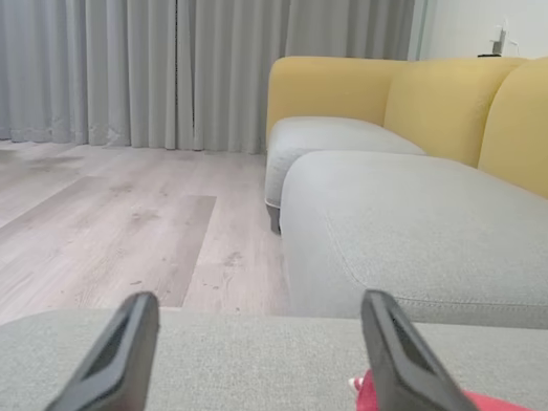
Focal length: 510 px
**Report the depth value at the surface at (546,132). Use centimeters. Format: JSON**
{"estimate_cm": 129.4}

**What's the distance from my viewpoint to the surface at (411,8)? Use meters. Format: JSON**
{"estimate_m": 3.607}

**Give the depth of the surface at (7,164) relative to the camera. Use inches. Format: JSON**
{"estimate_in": 112.5}

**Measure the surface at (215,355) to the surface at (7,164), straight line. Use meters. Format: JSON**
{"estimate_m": 2.897}

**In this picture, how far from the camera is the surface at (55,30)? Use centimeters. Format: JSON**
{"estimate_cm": 350.1}

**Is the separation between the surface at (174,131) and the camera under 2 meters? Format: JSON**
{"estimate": false}

